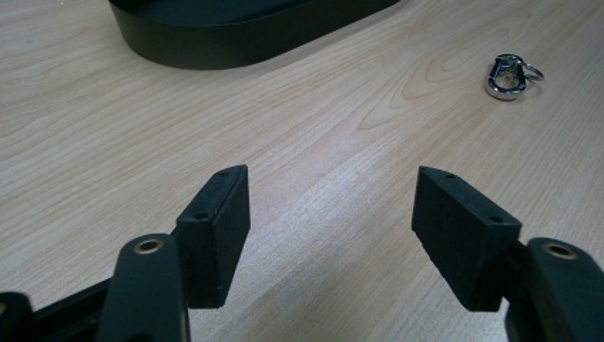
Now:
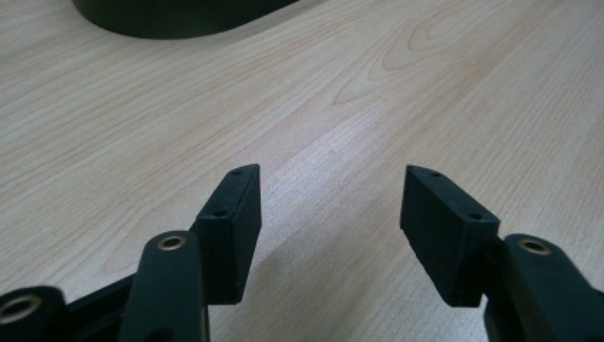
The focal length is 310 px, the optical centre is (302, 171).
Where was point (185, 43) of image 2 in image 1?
[222, 73]
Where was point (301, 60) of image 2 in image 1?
[327, 89]
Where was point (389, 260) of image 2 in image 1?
[415, 273]
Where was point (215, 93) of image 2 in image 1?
[251, 118]
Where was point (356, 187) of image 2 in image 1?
[382, 206]
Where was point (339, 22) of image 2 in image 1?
[361, 55]
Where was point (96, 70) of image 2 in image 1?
[144, 97]
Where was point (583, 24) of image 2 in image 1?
[590, 59]
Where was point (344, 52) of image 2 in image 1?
[366, 82]
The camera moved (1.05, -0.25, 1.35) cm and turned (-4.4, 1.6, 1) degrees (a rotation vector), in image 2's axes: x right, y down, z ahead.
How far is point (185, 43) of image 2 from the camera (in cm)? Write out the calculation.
Same point in image 1: (222, 73)
Lens distortion: small
With the camera's turn undone = (222, 73) rotated by (4.4, -1.6, -1) degrees = (208, 47)
Disparity in x = 208 - 185 = 23 px
Pixels from centre = 208 - 302 = -94 px
Depth = (focal length · move right - pixels from centre · move ahead) / disparity = (310 · 1.05 - (-94) · 1.35) / 23 = (325.5 - (-126.9)) / 23 = 452.4 / 23 = 19.7 cm
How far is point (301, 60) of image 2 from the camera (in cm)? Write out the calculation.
Same point in image 1: (327, 89)
Lens distortion: small
With the camera's turn undone = (327, 89) rotated by (4.4, -1.6, -1) degrees = (317, 63)
Disparity in x = 317 - 301 = 16 px
Pixels from centre = 317 - 302 = 15 px
Depth = (focal length · move right - pixels from centre · move ahead) / disparity = (310 · 1.05 - 15 · 1.35) / 16 = (325.5 - 20.25) / 16 = 305.25 / 16 = 19.1 cm
